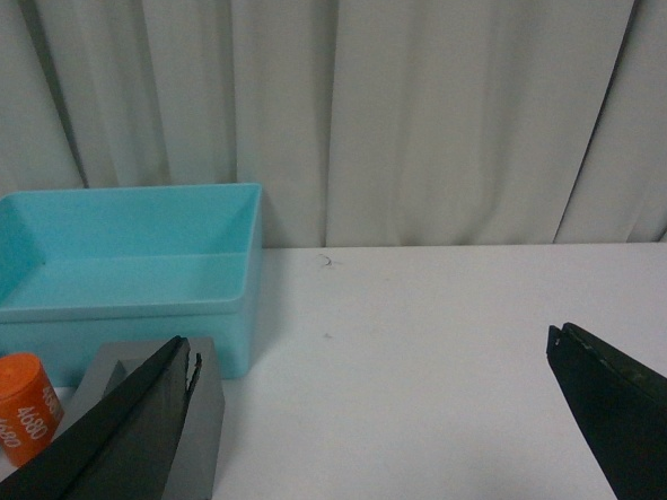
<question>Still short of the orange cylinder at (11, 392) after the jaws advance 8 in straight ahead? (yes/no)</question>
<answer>no</answer>
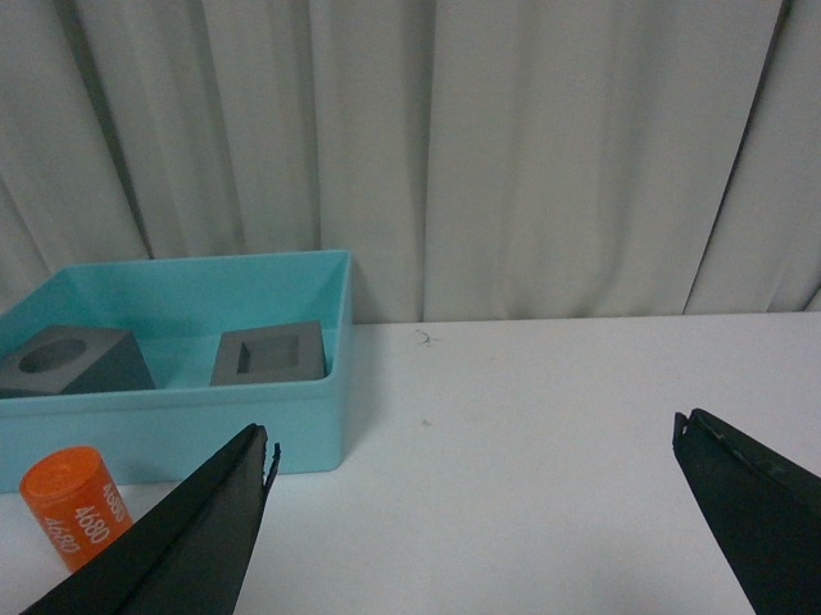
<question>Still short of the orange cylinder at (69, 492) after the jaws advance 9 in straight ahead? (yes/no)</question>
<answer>no</answer>
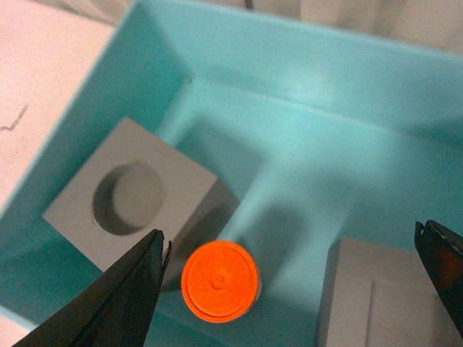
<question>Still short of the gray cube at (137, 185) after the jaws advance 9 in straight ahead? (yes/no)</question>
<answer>no</answer>
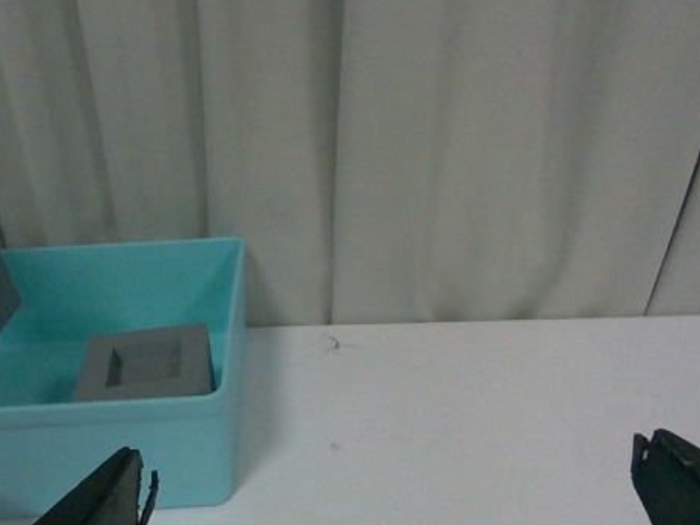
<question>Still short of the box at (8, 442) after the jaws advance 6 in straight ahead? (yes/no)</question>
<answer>yes</answer>
